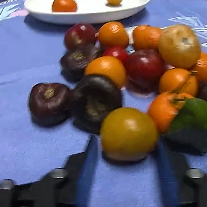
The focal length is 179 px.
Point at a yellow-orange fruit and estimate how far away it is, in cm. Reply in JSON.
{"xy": [128, 134], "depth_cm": 10.1}
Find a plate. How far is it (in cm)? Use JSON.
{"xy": [88, 13], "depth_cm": 23.4}
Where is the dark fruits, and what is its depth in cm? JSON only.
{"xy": [97, 102], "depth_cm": 12.9}
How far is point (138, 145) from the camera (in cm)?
10.2
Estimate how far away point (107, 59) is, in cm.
15.5
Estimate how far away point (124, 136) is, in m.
0.101
